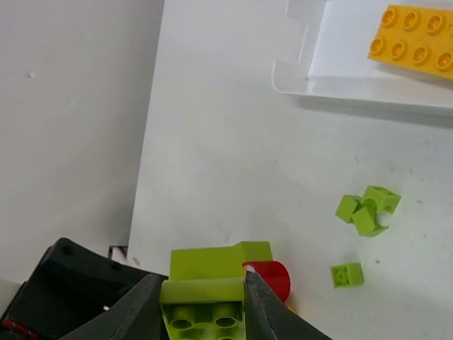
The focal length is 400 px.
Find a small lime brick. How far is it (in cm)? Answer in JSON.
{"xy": [347, 275], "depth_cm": 27.4}
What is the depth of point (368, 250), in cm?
27.3
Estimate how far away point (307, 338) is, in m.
0.085
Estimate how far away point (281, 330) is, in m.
0.090
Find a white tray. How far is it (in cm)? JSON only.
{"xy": [340, 16], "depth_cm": 29.3}
